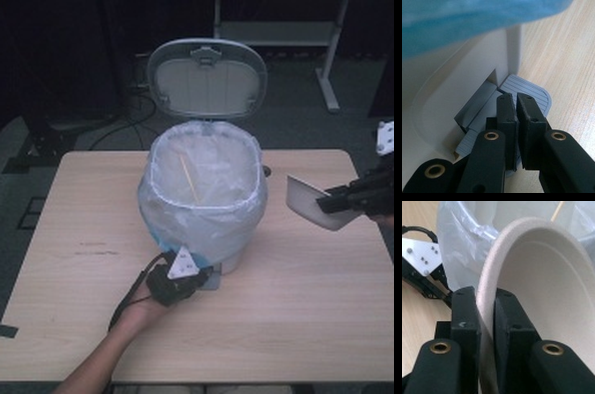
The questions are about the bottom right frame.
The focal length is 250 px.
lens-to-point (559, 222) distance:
414 mm.
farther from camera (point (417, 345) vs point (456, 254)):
Point (417, 345).
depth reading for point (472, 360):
76 mm.
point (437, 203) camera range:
596 mm.
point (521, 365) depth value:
78 mm.
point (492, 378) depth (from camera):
86 mm.
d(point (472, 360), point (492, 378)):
14 mm.
